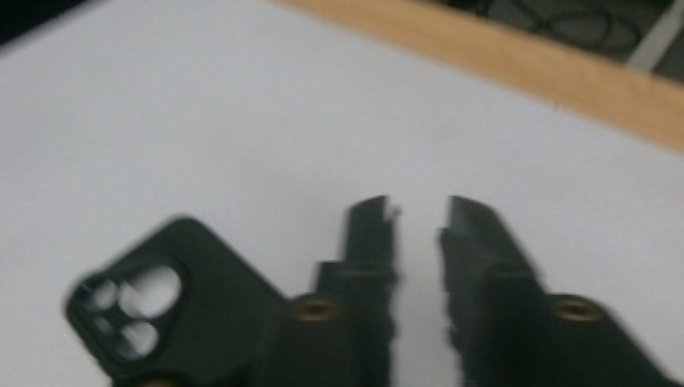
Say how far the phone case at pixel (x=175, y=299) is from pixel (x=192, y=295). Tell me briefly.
Just about 0.8 cm.
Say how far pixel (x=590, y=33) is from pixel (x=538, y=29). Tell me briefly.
Just about 15.1 cm.
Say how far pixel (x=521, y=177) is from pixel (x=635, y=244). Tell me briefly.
Just about 6.9 cm.
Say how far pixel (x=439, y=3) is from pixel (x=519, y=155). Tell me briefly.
Just about 141.3 cm.
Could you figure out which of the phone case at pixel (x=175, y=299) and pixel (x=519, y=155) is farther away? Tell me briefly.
That would be pixel (x=519, y=155).
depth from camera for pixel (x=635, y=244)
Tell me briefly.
Maybe 22.9 cm.
